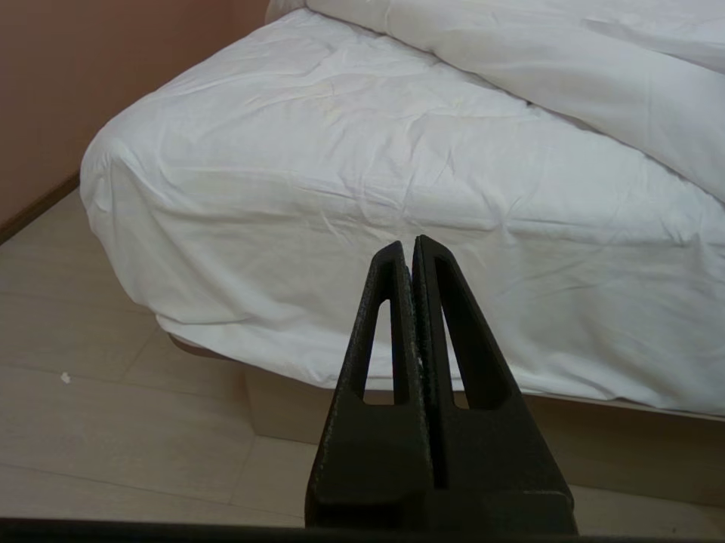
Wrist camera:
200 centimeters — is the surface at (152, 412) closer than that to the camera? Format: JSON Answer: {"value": true}
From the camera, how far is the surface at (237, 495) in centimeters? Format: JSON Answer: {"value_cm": 78.7}
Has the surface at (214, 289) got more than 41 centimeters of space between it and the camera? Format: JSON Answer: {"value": true}
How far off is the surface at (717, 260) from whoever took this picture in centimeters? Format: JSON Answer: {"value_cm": 46.8}
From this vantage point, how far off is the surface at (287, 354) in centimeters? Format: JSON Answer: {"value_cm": 61.1}
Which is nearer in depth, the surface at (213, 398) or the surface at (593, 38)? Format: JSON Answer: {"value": "surface at (593, 38)"}
